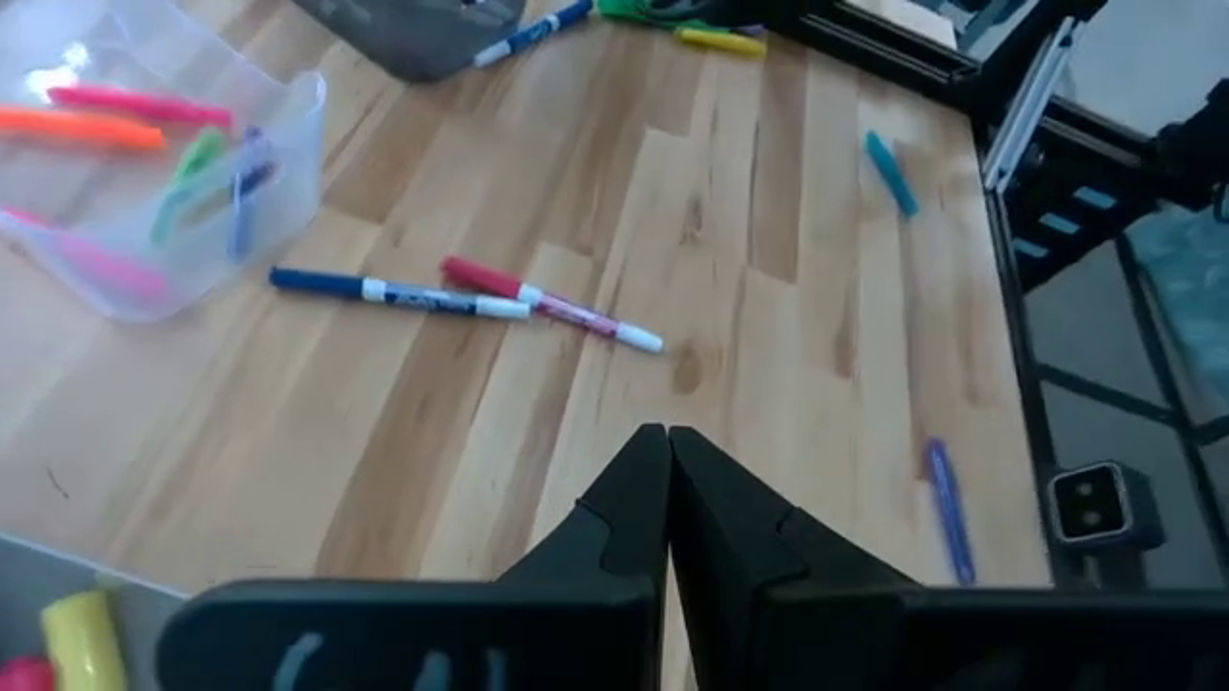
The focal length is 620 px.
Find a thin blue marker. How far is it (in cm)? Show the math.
Position in the image: (313, 281)
Opposite edges: (269, 274), (529, 314)
Apparent size = √((529 − 269)² + (314 − 274)²) = 263 px
True size ≈ 13.6 cm
Depth = focal length × true size ÷ apparent size = 620 × 13.6 ÷ 263 = 32.1 cm
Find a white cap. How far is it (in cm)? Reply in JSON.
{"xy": [634, 334], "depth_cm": 36.8}
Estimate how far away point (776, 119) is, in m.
0.530
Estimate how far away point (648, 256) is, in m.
0.411
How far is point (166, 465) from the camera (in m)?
0.270
